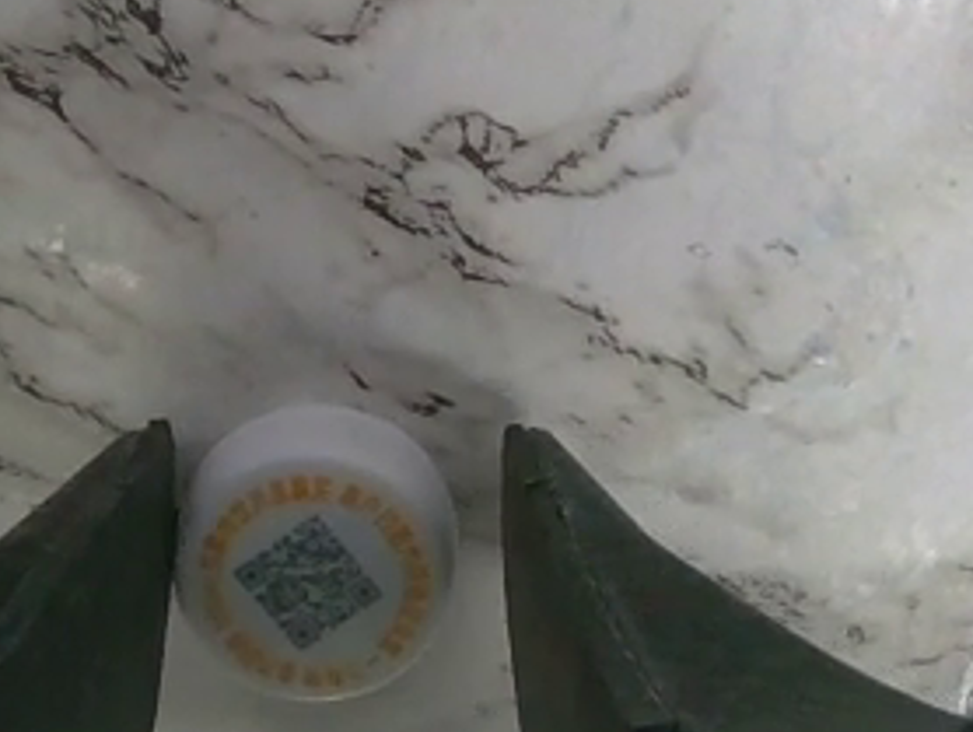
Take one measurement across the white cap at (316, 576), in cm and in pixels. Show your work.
True size ≈ 3.0 cm
Edges: (316, 408), (316, 698)
Apparent size = 698 − 408 = 290 px
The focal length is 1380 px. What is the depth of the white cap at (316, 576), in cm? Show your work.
Distance = focal length × true size / apparent size = 1380 × 3.0 / 290 = 14.3 cm
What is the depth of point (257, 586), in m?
0.141
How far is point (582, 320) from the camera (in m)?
0.148
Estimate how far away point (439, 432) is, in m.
0.152
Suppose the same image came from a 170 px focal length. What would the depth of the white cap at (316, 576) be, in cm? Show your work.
Distance = focal length × true size / apparent size = 170 × 3.0 / 290 = 1.8 cm
